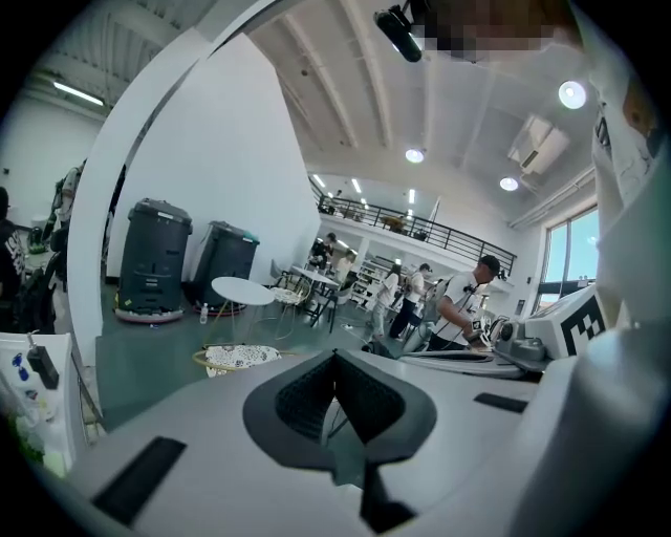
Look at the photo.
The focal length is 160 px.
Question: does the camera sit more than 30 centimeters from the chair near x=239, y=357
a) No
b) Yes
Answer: b) Yes

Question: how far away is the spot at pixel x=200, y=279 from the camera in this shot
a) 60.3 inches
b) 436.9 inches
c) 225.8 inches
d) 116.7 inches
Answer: a) 60.3 inches

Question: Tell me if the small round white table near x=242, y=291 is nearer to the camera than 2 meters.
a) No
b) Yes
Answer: b) Yes

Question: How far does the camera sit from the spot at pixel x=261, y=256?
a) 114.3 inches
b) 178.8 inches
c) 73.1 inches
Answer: a) 114.3 inches

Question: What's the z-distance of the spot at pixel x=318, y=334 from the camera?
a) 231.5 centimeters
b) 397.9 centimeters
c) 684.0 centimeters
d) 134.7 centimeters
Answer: a) 231.5 centimeters

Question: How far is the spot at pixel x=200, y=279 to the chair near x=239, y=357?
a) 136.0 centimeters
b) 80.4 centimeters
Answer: a) 136.0 centimeters

